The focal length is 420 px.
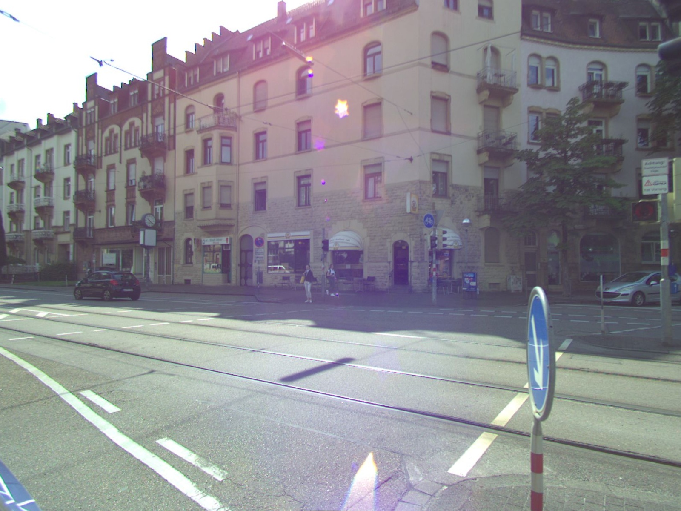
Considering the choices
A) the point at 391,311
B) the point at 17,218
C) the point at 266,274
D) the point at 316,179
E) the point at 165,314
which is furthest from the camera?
the point at 17,218

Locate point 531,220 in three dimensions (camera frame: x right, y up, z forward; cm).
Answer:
(993, 176, 2235)

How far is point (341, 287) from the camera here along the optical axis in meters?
25.0

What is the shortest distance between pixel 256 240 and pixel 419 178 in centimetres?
952

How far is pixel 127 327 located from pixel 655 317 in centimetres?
1505

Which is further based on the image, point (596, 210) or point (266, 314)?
point (596, 210)

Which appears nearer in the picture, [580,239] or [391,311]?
[391,311]

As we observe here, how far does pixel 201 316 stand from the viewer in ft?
41.2

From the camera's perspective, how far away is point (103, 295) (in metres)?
19.5

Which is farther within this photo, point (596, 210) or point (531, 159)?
point (596, 210)

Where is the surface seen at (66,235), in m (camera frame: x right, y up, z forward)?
(-28.71, 2.05, 43.65)

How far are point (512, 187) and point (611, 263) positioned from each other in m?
8.07

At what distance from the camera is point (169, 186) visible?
113 feet

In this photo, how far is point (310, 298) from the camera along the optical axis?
19.5 meters

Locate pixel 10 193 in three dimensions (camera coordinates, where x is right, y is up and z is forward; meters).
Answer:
(-42.43, 7.78, 53.26)

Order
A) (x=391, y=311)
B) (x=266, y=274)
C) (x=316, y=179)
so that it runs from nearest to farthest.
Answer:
1. (x=391, y=311)
2. (x=316, y=179)
3. (x=266, y=274)

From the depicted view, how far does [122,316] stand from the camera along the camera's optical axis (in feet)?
40.9

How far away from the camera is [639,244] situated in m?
26.9

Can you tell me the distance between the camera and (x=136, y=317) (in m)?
12.4

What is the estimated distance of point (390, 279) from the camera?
23.3m

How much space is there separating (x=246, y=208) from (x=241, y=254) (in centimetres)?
322

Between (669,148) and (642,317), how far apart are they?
66.3 feet

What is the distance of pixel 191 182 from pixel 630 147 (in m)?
30.5
